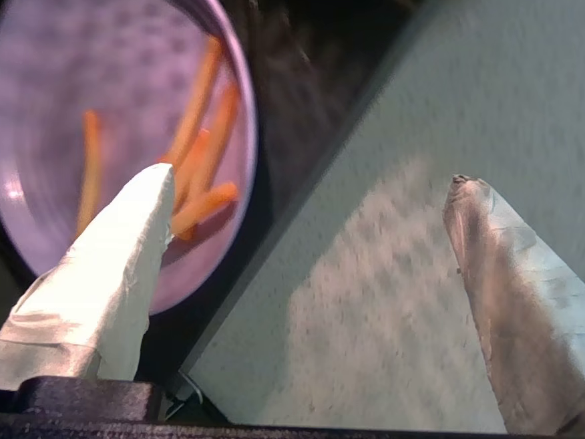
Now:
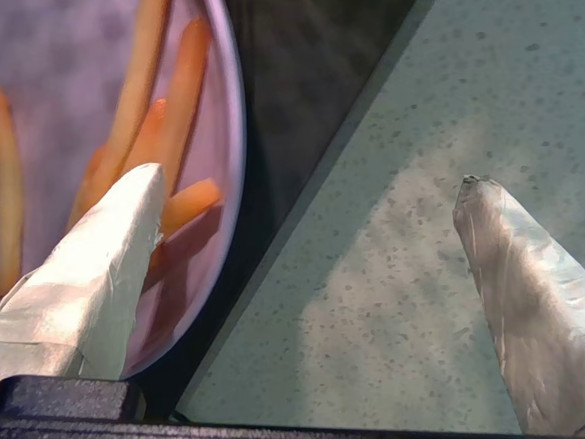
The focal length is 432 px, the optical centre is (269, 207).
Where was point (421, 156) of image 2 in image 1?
[383, 183]
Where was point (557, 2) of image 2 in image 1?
[476, 86]
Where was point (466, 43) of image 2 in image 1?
[416, 108]
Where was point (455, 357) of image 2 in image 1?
[402, 337]
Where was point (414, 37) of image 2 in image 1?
[381, 100]
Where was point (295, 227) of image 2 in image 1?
[291, 229]
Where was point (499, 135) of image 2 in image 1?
[437, 172]
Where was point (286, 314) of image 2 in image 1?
[279, 296]
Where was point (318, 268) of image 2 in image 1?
[305, 262]
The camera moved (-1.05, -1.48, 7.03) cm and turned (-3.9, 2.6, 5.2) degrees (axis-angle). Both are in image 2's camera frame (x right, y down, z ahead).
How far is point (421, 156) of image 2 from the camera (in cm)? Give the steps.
Same point in image 1: (383, 183)
Lens distortion: small
Without the rotation = (383, 183) rotated by (3.9, -2.6, -5.2) degrees = (359, 144)
Disparity in x = 359 - 421 = -62 px
Pixels from centre = 359 - 269 = 90 px
Depth = (focal length · move right - pixels from centre · move ahead) / disparity = (432 · (-1.05) - 90 · 7.03) / (-62) = (-453.6 - 632.7) / (-62) = -1086.3 / (-62) = 17.5 cm
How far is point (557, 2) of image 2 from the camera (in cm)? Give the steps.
Same point in image 1: (476, 86)
Lens distortion: small
Without the rotation = (476, 86) rotated by (3.9, -2.6, -5.2) degrees = (444, 39)
Disparity in x = 444 - 557 = -113 px
Pixels from centre = 444 - 269 = 175 px
Depth = (focal length · move right - pixels from centre · move ahead) / disparity = (432 · (-1.05) - 175 · 7.03) / (-113) = (-453.6 - 1230.25) / (-113) = -1683.85 / (-113) = 14.9 cm
